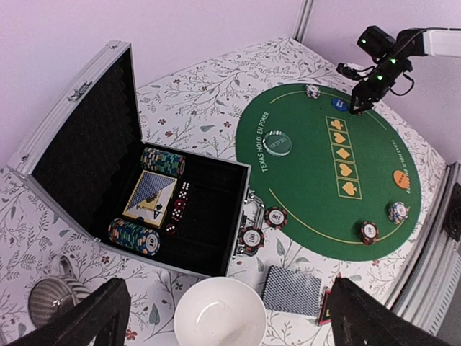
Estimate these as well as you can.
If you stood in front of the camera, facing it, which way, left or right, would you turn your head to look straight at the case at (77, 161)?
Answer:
Right
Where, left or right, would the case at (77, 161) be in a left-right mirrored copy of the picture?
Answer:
Right
